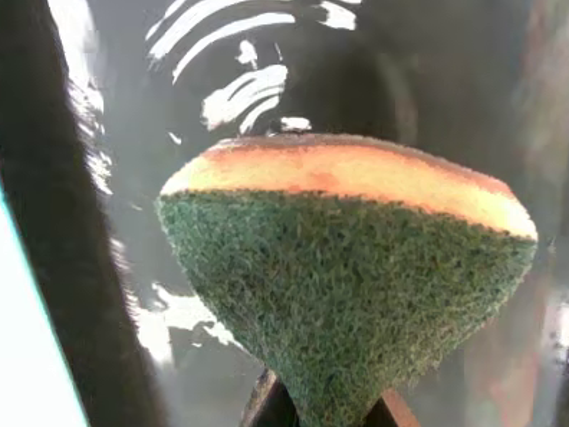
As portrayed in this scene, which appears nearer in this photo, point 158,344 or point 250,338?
point 250,338

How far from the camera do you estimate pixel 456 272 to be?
66 millimetres

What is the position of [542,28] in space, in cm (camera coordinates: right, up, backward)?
(7.8, 5.6, -13.5)

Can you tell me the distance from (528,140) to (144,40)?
0.13 m

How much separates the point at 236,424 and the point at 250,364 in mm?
35

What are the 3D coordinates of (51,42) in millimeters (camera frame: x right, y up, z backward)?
(-69, 50, -143)

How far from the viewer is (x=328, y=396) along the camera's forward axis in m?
0.07

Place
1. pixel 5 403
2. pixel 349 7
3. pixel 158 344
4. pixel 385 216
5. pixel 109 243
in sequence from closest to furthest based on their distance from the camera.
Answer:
pixel 385 216 → pixel 349 7 → pixel 109 243 → pixel 158 344 → pixel 5 403

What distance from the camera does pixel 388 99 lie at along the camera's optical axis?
0.15 metres

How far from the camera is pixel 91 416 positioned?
16.4cm

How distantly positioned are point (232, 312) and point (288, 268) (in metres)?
0.01

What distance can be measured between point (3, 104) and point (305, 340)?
0.354 feet

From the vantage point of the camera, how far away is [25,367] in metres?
0.20

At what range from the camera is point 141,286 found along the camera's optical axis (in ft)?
0.60

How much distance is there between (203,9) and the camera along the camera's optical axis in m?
0.14

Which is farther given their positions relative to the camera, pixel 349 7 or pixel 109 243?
pixel 109 243

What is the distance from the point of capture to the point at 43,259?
0.14 metres

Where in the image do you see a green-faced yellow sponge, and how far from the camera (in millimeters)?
(348, 265), 65 millimeters
